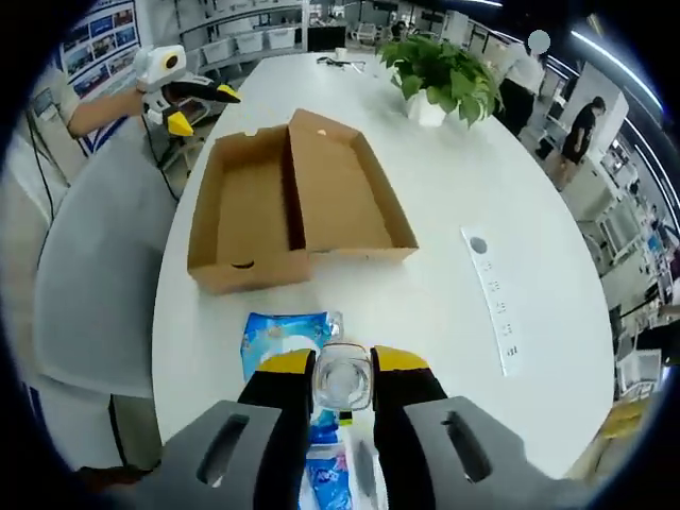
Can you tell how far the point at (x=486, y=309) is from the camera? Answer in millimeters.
It's roughly 309 millimeters from the lens.

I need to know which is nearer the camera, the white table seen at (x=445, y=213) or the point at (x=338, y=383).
Should be the point at (x=338, y=383).

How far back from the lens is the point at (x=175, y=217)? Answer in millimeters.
It's 368 millimeters away.

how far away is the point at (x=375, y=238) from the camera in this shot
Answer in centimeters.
I'd estimate 33.4 centimeters.

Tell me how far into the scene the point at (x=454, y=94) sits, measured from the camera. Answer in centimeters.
It's about 38.1 centimeters away.

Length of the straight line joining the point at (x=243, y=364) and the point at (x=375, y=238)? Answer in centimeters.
Somewhere around 25.6 centimeters.

